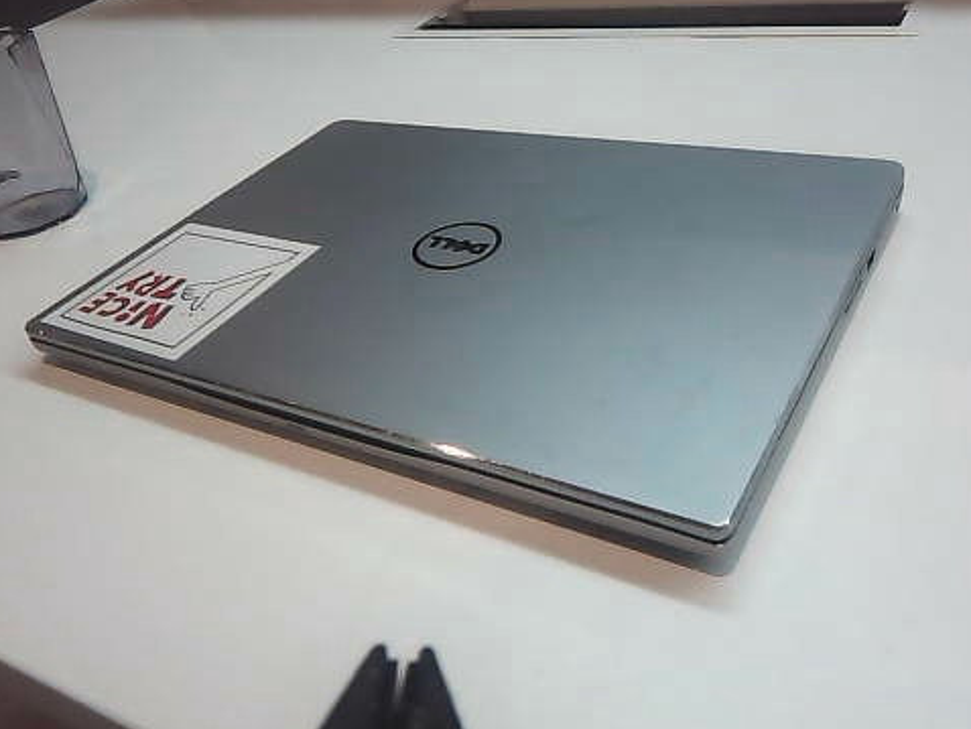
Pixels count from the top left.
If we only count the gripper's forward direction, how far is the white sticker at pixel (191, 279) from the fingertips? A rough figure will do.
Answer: The white sticker at pixel (191, 279): 30 centimeters.
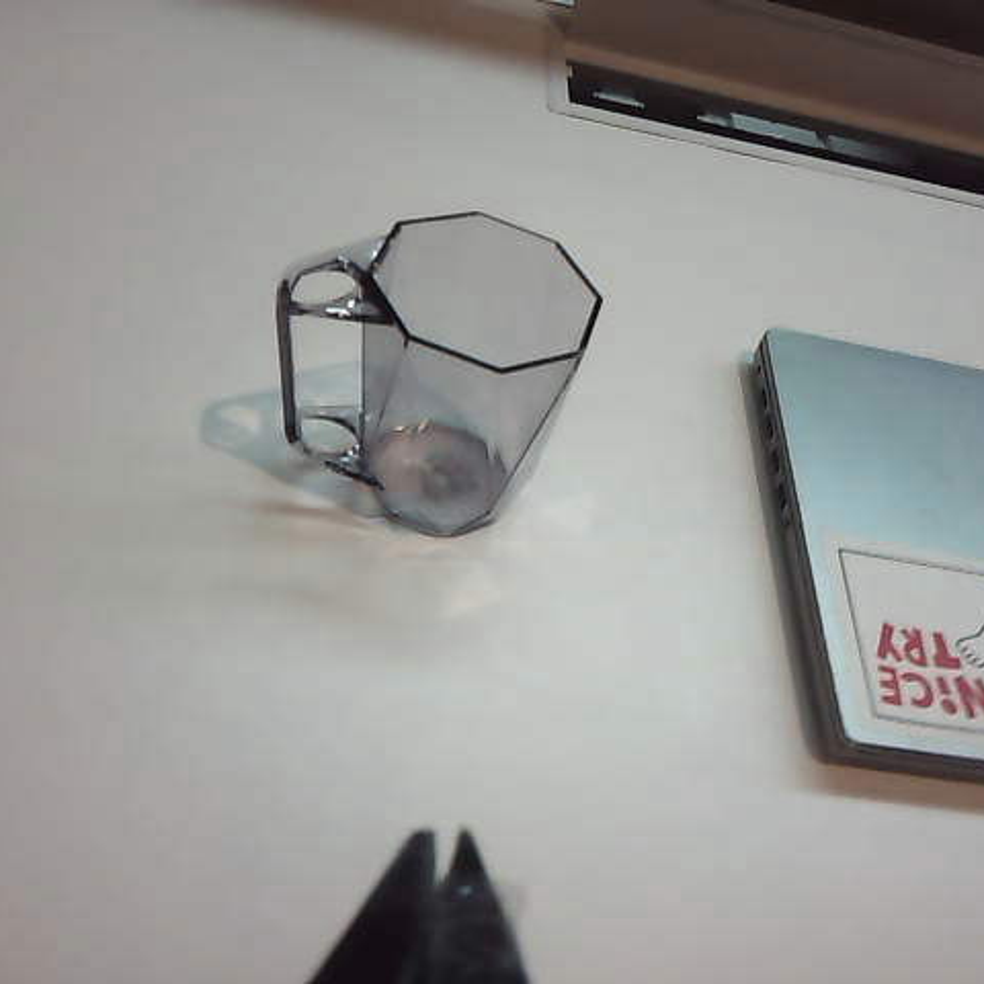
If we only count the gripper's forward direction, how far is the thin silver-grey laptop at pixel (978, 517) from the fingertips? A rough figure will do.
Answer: The thin silver-grey laptop at pixel (978, 517): 30 centimeters.
